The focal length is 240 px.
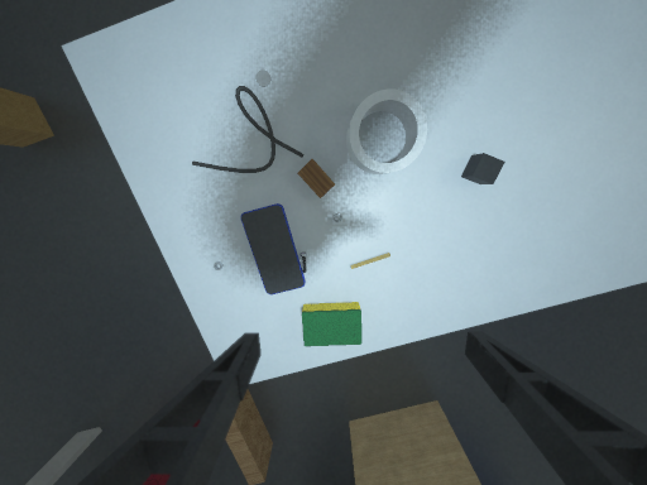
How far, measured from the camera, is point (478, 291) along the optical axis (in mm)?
412

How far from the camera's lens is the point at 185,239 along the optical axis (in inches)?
15.50

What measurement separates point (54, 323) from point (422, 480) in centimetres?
215.0

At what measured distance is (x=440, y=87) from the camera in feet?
1.112

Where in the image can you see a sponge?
(331, 323)

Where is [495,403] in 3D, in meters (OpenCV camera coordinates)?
(1.079, 1.008, 1.491)

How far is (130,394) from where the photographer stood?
4.901 feet

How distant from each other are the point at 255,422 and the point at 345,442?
2.015 feet

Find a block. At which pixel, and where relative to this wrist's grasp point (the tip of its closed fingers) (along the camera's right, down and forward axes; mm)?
(316,178), offset (-24, -131, 265)

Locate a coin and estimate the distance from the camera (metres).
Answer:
[263, 78], 0.336 metres

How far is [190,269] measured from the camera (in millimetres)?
406

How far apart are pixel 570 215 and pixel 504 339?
1343mm

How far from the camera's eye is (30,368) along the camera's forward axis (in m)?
1.453

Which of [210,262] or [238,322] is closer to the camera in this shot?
[210,262]

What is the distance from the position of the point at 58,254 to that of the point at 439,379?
226.9 cm

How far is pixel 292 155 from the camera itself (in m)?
0.362

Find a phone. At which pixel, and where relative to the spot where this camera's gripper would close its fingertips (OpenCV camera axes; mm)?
[273,249], offset (-95, -25, 301)

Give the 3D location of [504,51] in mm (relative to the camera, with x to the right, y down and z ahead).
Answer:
(250, -264, 328)

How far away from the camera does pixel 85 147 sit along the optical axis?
3.780 feet

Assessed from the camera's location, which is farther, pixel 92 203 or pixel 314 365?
pixel 92 203
